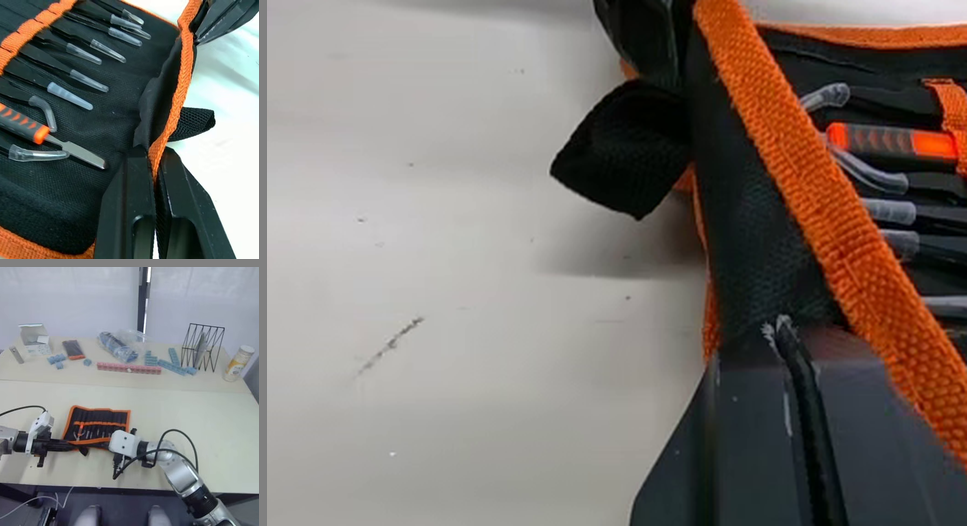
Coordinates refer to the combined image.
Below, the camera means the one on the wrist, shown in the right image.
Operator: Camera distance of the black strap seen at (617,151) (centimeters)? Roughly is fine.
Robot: 15
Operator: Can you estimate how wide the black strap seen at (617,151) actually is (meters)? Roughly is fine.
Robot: 0.02
